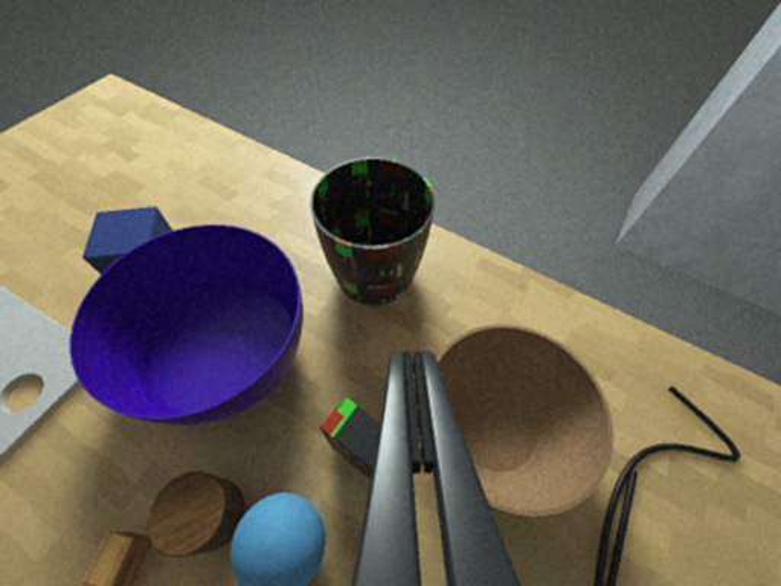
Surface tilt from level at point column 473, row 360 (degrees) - 59 deg
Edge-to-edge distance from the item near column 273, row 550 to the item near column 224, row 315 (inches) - 2.3 inches
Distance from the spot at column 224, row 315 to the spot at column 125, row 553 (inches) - 7.0 inches
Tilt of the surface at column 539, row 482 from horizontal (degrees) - 53 deg
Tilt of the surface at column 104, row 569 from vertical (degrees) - 90 deg
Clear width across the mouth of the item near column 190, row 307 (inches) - 6.0 inches
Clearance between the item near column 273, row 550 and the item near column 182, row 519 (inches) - 0.3 inches
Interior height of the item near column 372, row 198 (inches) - 3.7 inches
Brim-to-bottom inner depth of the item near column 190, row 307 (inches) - 2.7 inches
